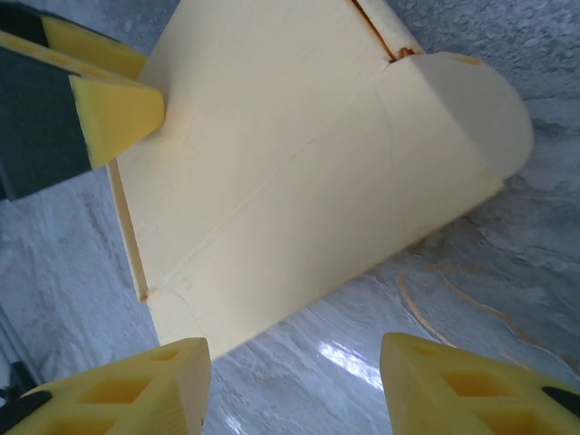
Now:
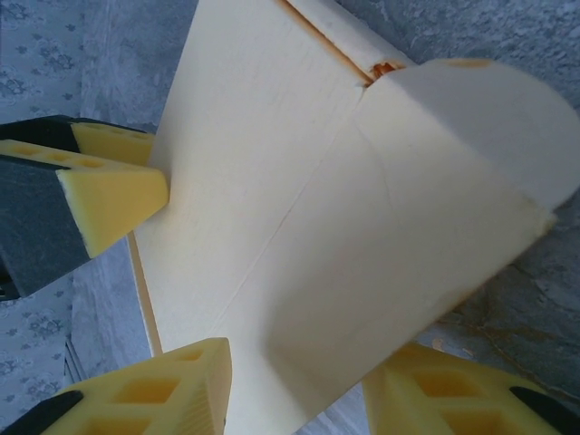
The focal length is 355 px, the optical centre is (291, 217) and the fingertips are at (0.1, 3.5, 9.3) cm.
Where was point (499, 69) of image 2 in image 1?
[486, 68]
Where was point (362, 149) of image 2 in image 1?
[376, 111]
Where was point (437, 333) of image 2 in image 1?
[400, 271]
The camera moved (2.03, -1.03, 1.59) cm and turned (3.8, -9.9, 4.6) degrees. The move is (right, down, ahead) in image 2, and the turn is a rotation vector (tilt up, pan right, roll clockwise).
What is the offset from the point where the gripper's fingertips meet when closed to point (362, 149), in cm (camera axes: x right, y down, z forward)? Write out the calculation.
Match in image 1: (376, 111)
Lens distortion: small
Corrected for the turn = (376, 111) rotated by (-3.8, 9.9, -4.6) degrees = (434, 122)
Shift in x = 434 - 362 = 72 px
Pixels from centre = 434 - 291 = 143 px
Depth = (focal length * move right - pixels from centre * move ahead) / shift = (355 * 2.03 - 143 * 1.59) / 72 = (720.65 - 227.37) / 72 = 493.28 / 72 = 6.9 cm
Right of the camera = (x - centre x) * depth / focal length = (362 - 291) * 6.9 / 355 = 1.4 cm
Down from the camera = (y - centre y) * depth / focal length = (149 - 217) * 6.9 / 355 = -1.3 cm
Offset = (right, down, depth) - fingertips = (1.4, -1.3, 6.9) - (0.1, 3.5, 9.3) = (1.3, -4.8, -2.4) cm
Between the fingers? no
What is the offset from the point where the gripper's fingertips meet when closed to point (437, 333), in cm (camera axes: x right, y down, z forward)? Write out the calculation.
Match in image 1: (400, 271)
Lens distortion: small
Corrected for the turn = (400, 271) rotated by (-3.8, 9.9, -4.6) degrees = (479, 288)
Shift in y = 288 - 333 = -45 px
Pixels from centre = 288 - 217 = 71 px
Depth = (focal length * move down - pixels from centre * move ahead) / shift = (355 * (-1.03) - 71 * 1.59) / (-45) = (-365.65 - 112.89) / (-45) = -478.54 / (-45) = 10.6 cm
Right of the camera = (x - centre x) * depth / focal length = (437 - 291) * 10.6 / 355 = 4.4 cm
Down from the camera = (y - centre y) * depth / focal length = (333 - 217) * 10.6 / 355 = 3.5 cm
Offset = (right, down, depth) - fingertips = (4.4, 3.5, 10.6) - (0.1, 3.5, 9.3) = (4.3, 0.0, 1.3) cm
Between the fingers? maybe
